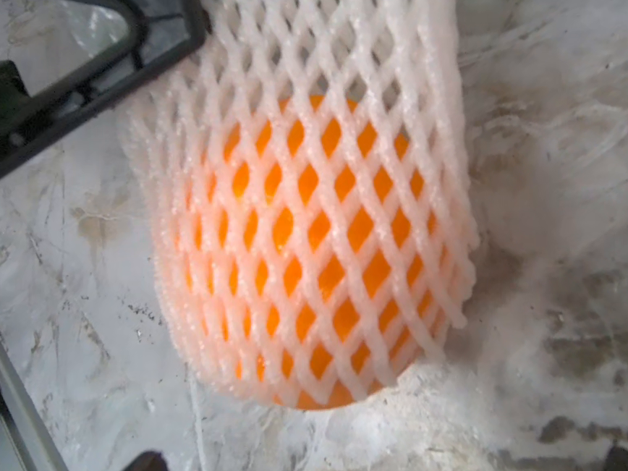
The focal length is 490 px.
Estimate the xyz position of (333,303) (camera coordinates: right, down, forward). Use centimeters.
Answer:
(0.5, 1.4, 11.2)

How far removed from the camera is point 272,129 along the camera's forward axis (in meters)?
0.115

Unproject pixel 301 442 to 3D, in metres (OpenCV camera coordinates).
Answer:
(-0.003, 0.067, 0.178)

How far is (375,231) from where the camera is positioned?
0.109 meters

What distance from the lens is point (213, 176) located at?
0.124 meters

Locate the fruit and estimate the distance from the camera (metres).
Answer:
(309, 218), 0.112 metres

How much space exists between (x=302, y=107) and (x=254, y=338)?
5.1cm

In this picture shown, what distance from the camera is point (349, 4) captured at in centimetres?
10.5

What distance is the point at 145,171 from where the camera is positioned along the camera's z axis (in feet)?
0.463

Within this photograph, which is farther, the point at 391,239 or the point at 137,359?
the point at 137,359

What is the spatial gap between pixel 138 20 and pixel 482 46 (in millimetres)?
99

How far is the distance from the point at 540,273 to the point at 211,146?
9.3 cm

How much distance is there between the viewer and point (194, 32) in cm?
11.4

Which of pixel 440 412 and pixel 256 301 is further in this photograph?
pixel 440 412

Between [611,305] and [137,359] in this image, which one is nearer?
[611,305]

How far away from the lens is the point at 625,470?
0.269 ft

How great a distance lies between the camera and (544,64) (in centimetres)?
13.3

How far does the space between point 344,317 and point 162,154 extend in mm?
64
